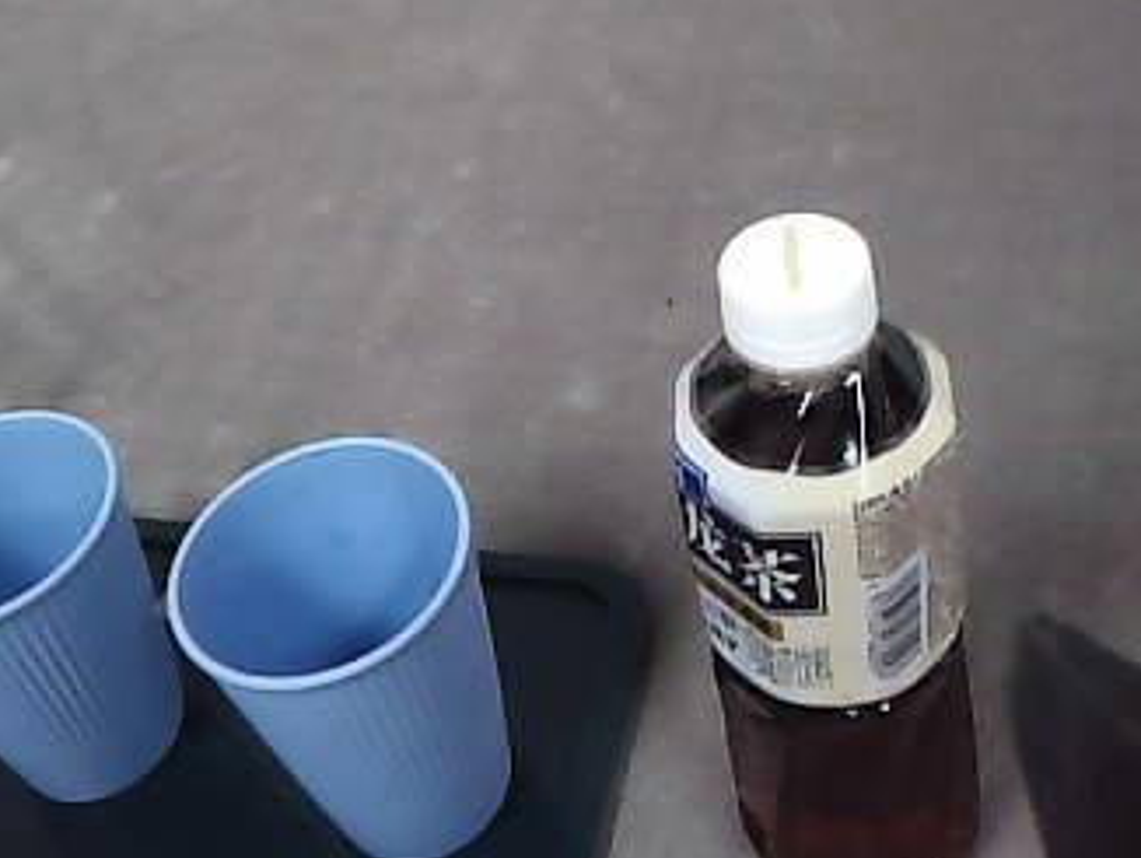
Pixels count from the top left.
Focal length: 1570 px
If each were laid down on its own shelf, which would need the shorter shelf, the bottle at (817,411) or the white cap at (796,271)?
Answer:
The white cap.
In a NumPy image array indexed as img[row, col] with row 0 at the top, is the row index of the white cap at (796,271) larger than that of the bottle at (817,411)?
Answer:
No.
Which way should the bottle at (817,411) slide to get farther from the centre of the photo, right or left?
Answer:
Right.
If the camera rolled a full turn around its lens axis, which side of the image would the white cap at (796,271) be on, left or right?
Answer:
Right.
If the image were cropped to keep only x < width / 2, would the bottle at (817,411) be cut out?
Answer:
Yes.
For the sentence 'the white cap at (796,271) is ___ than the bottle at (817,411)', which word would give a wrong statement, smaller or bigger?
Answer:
Bigger.
